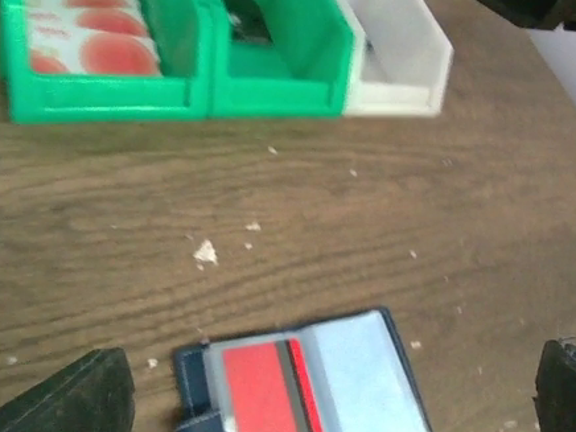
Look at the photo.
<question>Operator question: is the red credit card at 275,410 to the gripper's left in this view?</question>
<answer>Yes</answer>
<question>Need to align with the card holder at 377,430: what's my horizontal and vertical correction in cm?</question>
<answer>Right by 2.7 cm, then down by 19.7 cm</answer>
